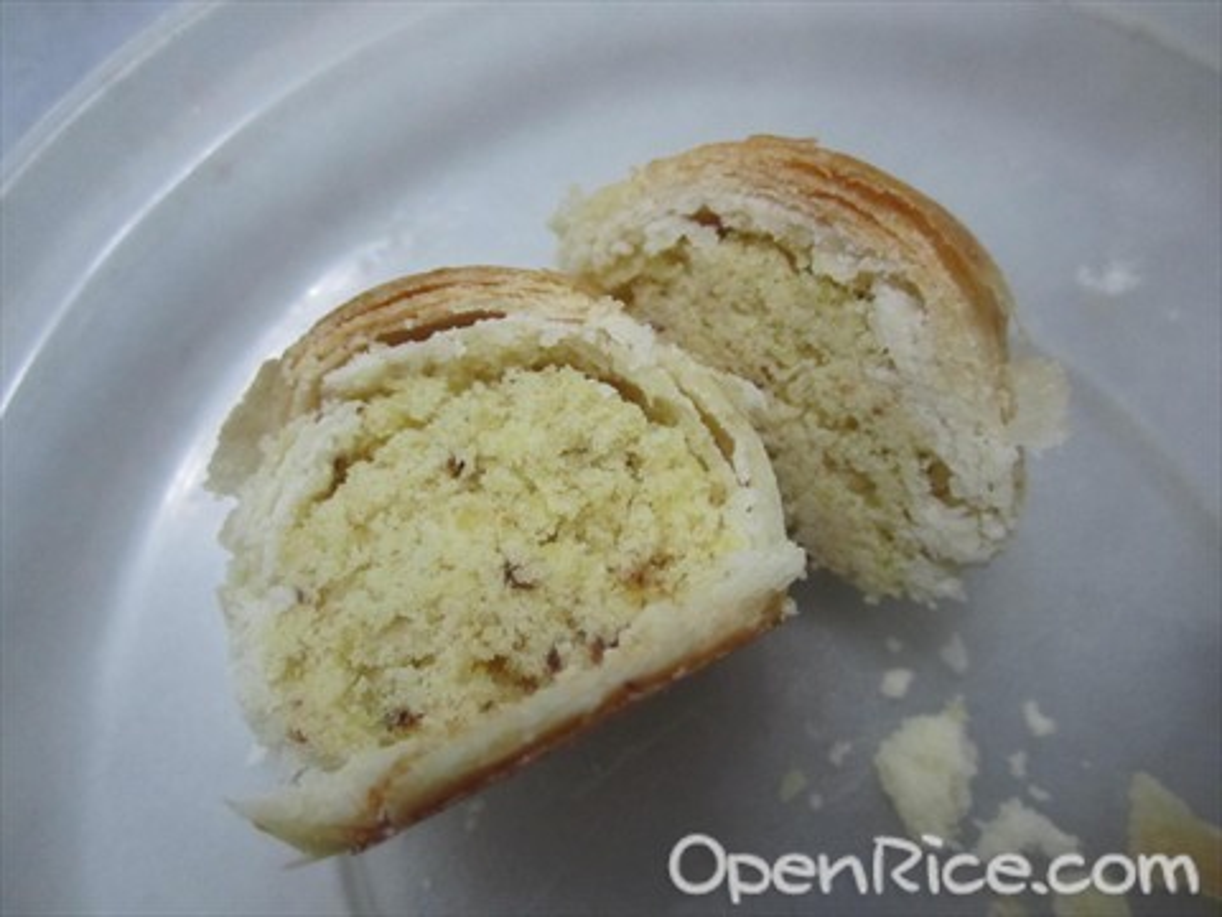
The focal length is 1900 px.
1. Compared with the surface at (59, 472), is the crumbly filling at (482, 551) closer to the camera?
Yes.
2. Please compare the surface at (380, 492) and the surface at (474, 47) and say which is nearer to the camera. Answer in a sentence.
Between the surface at (380, 492) and the surface at (474, 47), the lens is nearest to the surface at (380, 492).
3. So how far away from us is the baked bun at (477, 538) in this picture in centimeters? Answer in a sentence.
The baked bun at (477, 538) lies at roughly 16.1 cm from the camera.
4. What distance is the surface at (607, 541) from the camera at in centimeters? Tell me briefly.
The depth of the surface at (607, 541) is 16.1 cm.
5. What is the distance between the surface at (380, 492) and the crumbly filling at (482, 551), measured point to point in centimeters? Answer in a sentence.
The straight-line distance between the surface at (380, 492) and the crumbly filling at (482, 551) is 1.0 cm.
